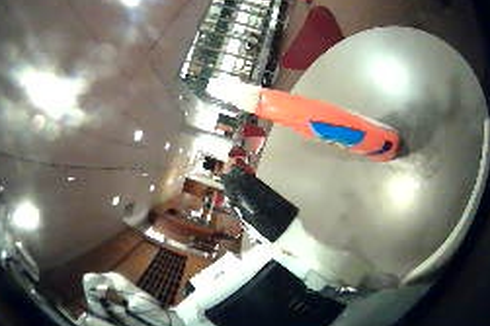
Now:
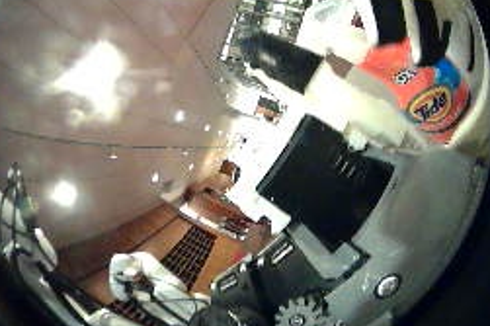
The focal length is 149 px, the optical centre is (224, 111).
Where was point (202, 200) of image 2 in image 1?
[167, 221]
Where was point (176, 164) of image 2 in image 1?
[140, 186]
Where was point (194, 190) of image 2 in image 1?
[157, 212]
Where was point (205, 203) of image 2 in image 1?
[171, 225]
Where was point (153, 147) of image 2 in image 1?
[112, 168]
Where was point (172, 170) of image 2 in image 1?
[134, 192]
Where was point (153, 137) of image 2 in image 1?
[112, 158]
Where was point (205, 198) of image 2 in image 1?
[170, 219]
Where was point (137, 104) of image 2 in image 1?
[96, 123]
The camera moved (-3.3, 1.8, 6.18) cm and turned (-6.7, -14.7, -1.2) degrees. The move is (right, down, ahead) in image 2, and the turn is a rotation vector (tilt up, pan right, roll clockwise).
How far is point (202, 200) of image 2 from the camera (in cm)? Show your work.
Match in image 1: (167, 221)
Lens distortion: too large to triangulate
Depth by eye ≈ 508.0 cm
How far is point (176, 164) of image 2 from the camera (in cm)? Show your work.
Match in image 1: (140, 186)
Lens distortion: too large to triangulate
Depth by eye ≈ 412.2 cm
